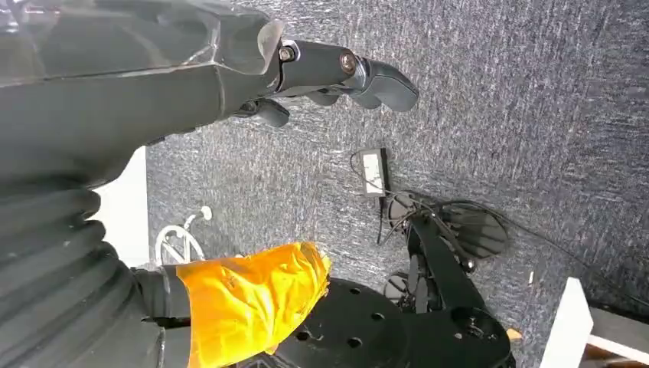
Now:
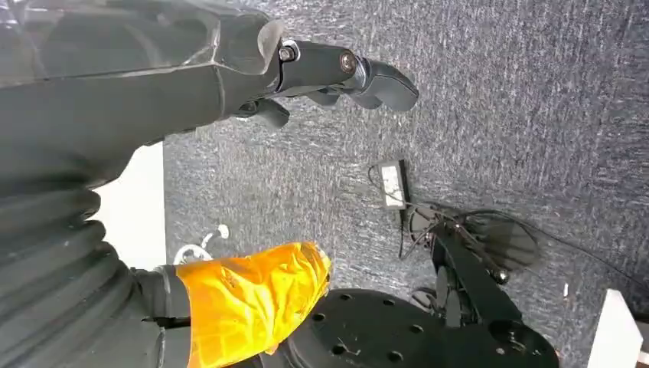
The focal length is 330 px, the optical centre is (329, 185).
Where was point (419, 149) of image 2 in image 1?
[400, 138]
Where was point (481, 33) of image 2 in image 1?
[464, 25]
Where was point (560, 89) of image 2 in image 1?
[537, 85]
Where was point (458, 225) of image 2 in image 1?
[433, 214]
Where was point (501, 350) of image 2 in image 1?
[459, 335]
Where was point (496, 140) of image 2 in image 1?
[474, 132]
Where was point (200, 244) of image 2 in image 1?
[182, 225]
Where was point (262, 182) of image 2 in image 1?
[245, 165]
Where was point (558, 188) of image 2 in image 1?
[529, 182]
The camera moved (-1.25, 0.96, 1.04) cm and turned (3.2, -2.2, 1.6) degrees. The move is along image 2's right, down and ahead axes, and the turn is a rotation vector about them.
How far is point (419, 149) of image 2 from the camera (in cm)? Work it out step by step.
In image 1: (400, 138)
Lens distortion: small
Corrected for the turn = (400, 138) rotated by (-3.2, 2.2, -1.6) degrees = (412, 154)
Shift in x = 412 - 419 = -7 px, too small to triangulate
Depth by eye: about 68.3 cm
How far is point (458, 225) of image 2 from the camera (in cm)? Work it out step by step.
In image 1: (433, 214)
Lens distortion: small
Corrected for the turn = (433, 214) rotated by (-3.2, 2.2, -1.6) degrees = (449, 230)
Shift in x = 449 - 458 = -9 px, too small to triangulate
Depth by eye: about 63.2 cm
